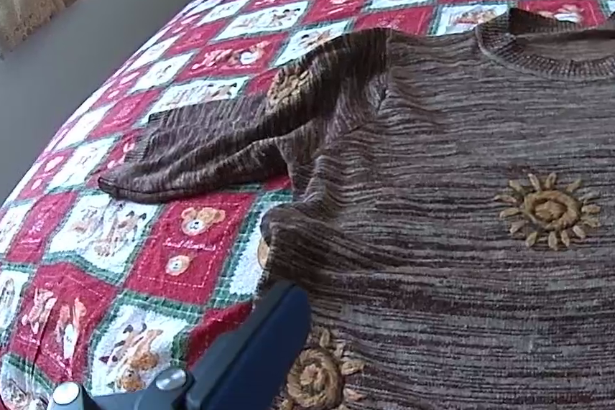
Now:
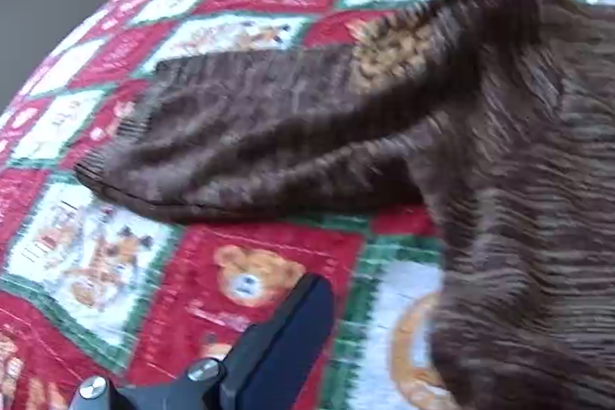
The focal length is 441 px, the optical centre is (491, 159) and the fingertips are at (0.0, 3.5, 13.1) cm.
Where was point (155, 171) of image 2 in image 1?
[148, 175]
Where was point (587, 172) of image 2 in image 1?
[386, 143]
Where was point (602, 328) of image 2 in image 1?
[360, 218]
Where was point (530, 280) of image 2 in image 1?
[327, 197]
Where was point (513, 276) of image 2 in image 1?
[316, 195]
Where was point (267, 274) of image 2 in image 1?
[206, 218]
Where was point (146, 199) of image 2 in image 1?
[143, 191]
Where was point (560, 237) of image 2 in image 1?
[354, 177]
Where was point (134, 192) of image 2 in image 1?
[136, 188]
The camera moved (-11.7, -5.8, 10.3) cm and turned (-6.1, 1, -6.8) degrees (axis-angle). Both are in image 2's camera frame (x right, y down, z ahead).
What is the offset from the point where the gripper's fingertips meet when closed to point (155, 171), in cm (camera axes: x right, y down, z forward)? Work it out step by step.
In image 1: (148, 175)
Lens distortion: too large to triangulate
Depth ~ 18.4 cm
Right of the camera ~ -17.9 cm
Down from the camera ~ 0.6 cm
Offset = (right, down, depth) - fingertips = (-17.9, 0.6, 18.4) - (0.0, 3.5, 13.1) = (-17.9, -2.9, 5.3) cm
Between the fingers? no
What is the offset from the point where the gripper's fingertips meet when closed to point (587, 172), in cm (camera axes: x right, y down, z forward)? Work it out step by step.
In image 1: (386, 143)
Lens distortion: small
Corrected for the turn = (386, 143) rotated by (6.1, -1, 6.8) degrees = (382, 83)
Parallax in x = 382 - 587 = -205 px
Pixels from centre = 382 - 491 = -109 px
Depth = (focal length * move right - pixels from centre * move ahead) / parallax = (441 * (-11.7) - (-109) * 10.3) / (-205) = (-5159.7 - (-1122.7)) / (-205) = -4037 / (-205) = 19.7 cm
Right of the camera = (x - centre x) * depth / focal length = (587 - 491) * 19.7 / 441 = 4.3 cm
Down from the camera = (y - centre y) * depth / focal length = (172 - 159) * 19.7 / 441 = 0.6 cm
Offset = (right, down, depth) - fingertips = (4.3, 0.6, 19.7) - (0.0, 3.5, 13.1) = (4.3, -2.9, 6.6) cm
Between the fingers? no
